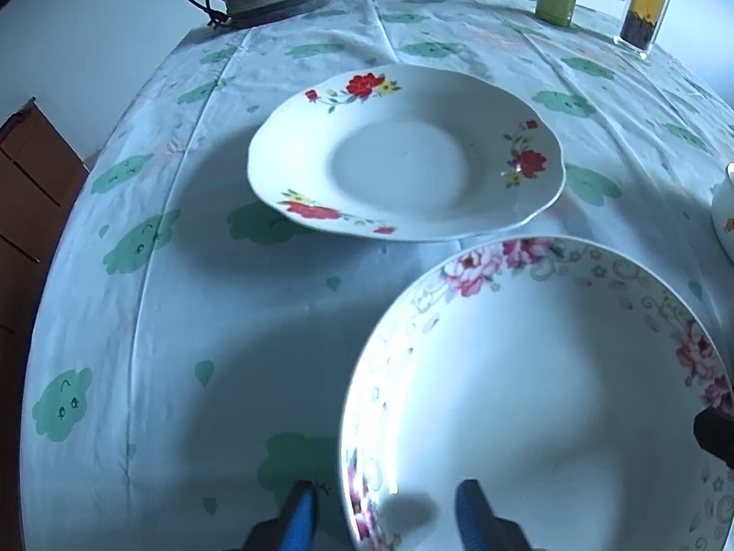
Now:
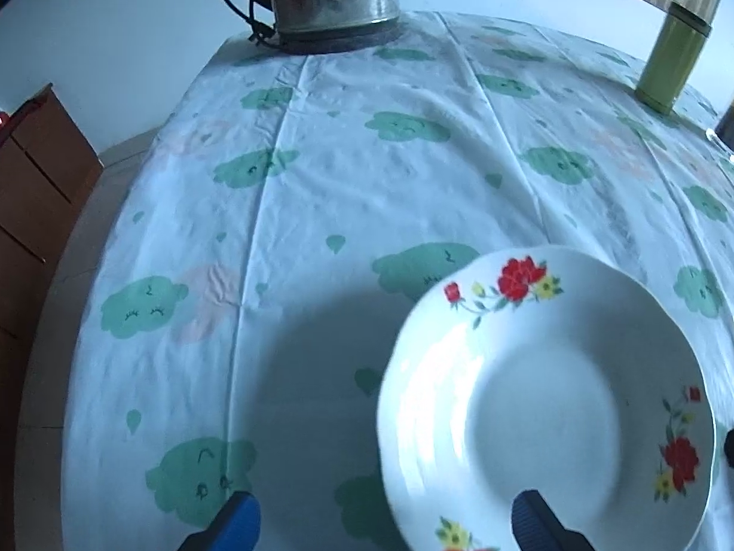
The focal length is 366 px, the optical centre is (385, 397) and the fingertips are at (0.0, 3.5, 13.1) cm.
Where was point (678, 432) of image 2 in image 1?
[521, 149]
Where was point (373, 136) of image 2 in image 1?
[289, 58]
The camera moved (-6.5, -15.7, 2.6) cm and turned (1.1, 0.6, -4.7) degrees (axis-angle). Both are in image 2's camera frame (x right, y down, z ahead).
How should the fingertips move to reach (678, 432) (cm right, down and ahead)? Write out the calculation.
In image 1: (521, 149)
Lens distortion: too large to triangulate
Depth ~ 14.9 cm
Right of the camera ~ 15.7 cm
Down from the camera ~ 1.8 cm
Offset = (right, down, depth) - fingertips = (15.7, 1.8, 14.9) - (0.0, 3.5, 13.1) = (15.7, -1.7, 1.8) cm
Between the fingers? no
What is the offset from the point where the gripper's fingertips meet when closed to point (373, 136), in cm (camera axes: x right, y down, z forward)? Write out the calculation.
In image 1: (289, 58)
Lens distortion: too large to triangulate
Depth ~ 22.7 cm
Right of the camera ~ -0.9 cm
Down from the camera ~ -19.9 cm
Offset = (right, down, depth) - fingertips = (-0.9, -19.9, 22.7) - (0.0, 3.5, 13.1) = (-0.9, -23.4, 9.6) cm
Between the fingers? no
